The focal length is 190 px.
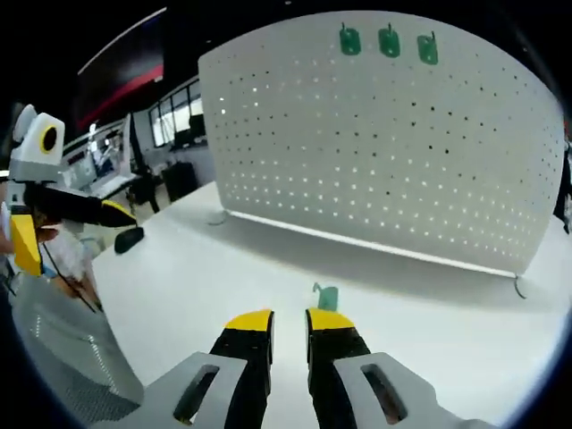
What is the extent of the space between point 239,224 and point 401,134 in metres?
0.336

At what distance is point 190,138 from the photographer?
7.768ft

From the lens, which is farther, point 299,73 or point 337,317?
point 299,73

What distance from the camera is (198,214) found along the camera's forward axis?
0.443 meters

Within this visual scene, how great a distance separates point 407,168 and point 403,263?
14.7 centimetres

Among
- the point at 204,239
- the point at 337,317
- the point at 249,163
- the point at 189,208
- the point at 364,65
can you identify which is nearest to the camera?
the point at 337,317

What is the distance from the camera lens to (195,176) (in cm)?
238.7

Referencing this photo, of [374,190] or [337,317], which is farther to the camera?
[374,190]

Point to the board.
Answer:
(389, 42)

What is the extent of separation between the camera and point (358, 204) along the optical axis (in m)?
0.271

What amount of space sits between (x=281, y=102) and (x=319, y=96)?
61mm

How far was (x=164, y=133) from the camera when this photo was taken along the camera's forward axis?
397.0cm

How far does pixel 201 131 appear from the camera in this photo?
2.437 metres

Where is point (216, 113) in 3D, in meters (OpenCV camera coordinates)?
(-0.140, -0.206, 0.303)

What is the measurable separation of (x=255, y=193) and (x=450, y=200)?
336 mm

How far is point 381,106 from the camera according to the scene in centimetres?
18.5

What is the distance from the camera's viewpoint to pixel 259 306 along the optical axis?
0.724ft

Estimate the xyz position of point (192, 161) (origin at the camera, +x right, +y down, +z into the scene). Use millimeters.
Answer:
(-1336, -826, 2281)
